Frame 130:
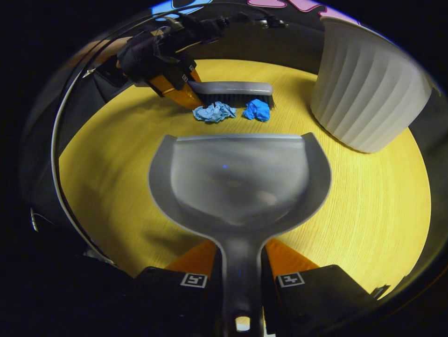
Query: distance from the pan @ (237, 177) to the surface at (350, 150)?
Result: approximately 226 mm
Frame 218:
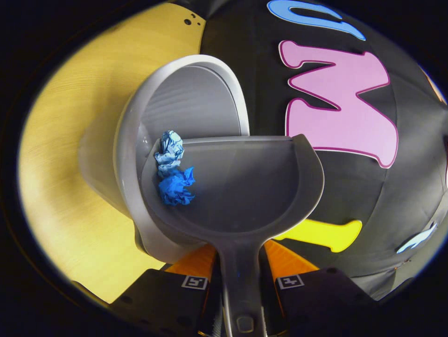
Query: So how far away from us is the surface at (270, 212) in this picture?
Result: approximately 160 mm
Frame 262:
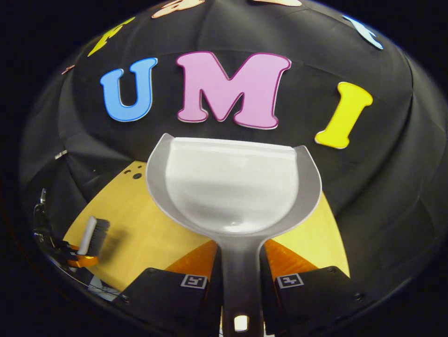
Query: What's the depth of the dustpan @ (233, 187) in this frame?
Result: approximately 180 mm
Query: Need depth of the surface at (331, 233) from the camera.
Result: approximately 402 mm
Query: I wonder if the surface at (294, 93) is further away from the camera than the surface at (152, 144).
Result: no
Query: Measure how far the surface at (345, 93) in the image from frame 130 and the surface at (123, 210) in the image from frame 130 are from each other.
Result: approximately 406 mm
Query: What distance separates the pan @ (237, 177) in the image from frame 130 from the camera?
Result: approximately 186 mm
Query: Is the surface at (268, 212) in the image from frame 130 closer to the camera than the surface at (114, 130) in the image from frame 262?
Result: yes
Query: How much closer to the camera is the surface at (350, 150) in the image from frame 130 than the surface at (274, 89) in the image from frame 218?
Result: 113 mm
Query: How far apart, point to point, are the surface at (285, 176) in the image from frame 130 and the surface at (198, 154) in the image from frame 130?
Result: approximately 120 mm
